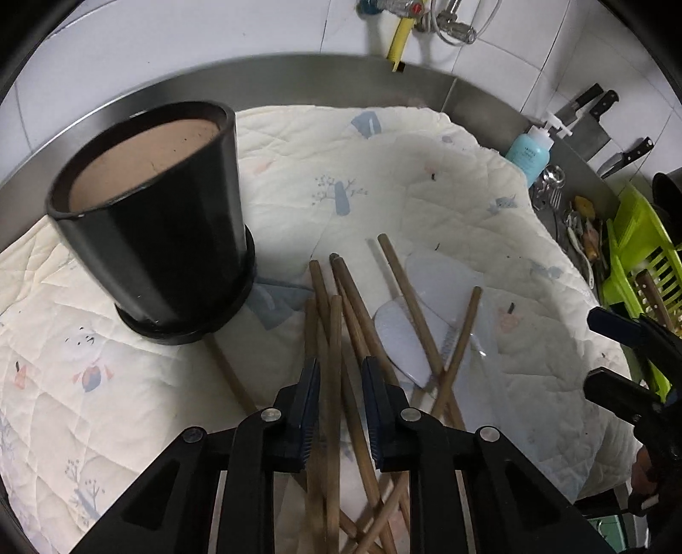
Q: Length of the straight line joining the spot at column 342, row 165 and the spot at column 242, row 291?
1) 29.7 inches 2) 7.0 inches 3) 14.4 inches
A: 2
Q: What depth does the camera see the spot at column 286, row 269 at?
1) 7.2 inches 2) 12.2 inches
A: 1
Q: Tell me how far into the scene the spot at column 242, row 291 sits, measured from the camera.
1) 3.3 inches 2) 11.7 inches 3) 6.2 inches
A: 3
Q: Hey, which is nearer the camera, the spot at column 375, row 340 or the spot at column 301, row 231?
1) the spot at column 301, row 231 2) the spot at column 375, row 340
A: 2
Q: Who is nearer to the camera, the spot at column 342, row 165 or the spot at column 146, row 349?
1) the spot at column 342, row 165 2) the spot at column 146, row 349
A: 2
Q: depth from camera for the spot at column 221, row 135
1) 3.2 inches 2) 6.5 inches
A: 1
